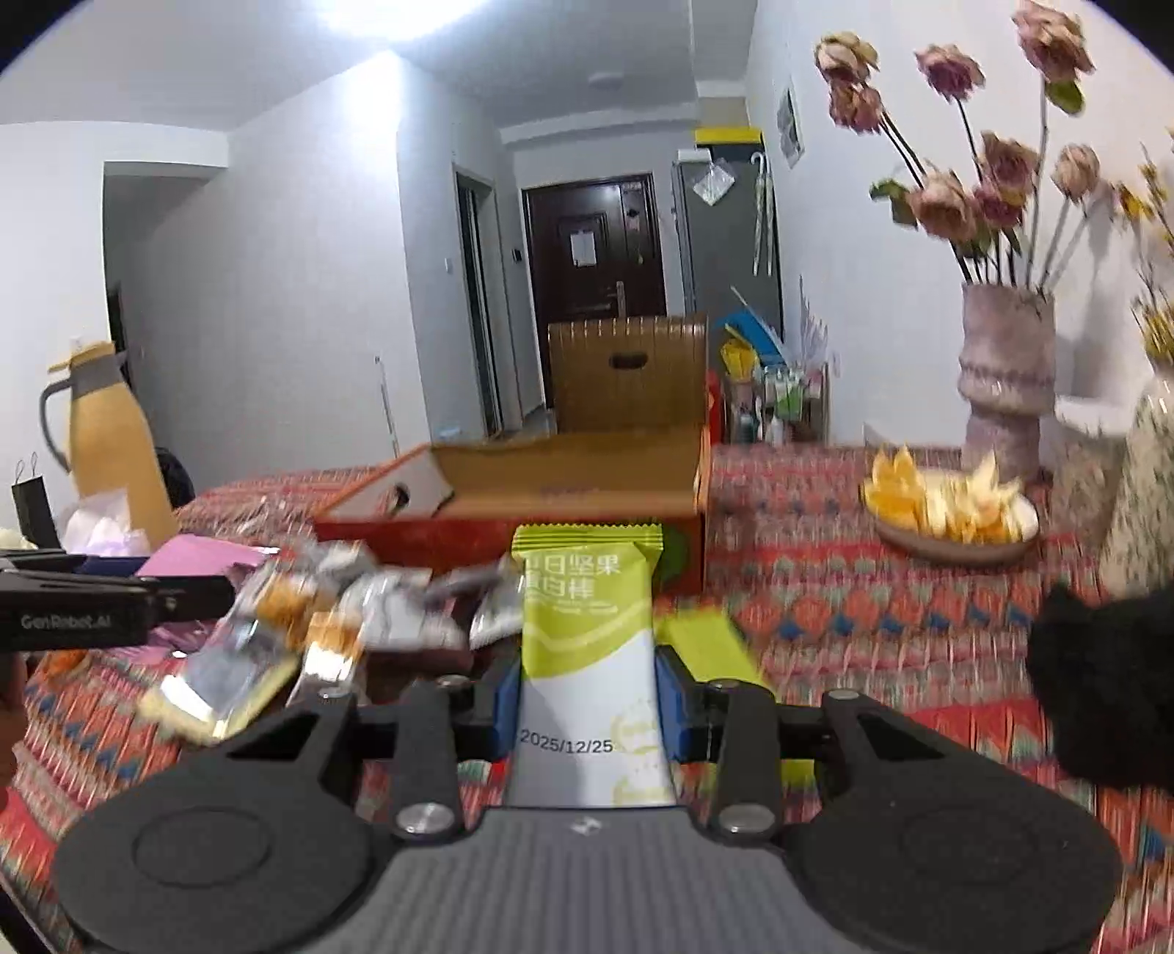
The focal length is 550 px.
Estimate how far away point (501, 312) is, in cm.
400.1
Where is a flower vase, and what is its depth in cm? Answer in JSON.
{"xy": [1009, 349], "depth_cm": 43.8}
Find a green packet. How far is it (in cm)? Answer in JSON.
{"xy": [588, 577], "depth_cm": 14.9}
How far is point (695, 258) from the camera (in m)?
2.721
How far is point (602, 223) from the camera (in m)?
4.186
